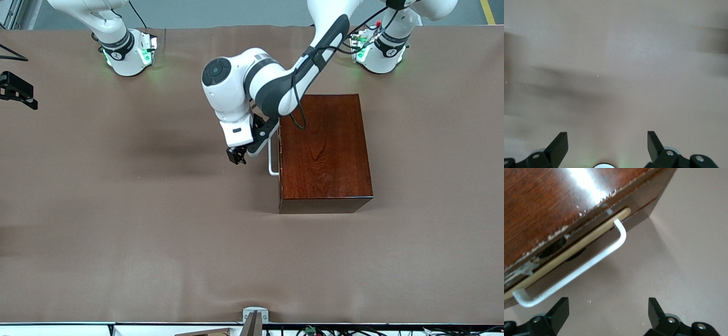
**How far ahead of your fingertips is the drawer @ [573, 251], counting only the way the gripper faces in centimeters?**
1.7 centimetres

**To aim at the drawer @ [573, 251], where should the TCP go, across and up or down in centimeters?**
left: 4.6 centimetres, then up: 6.4 centimetres

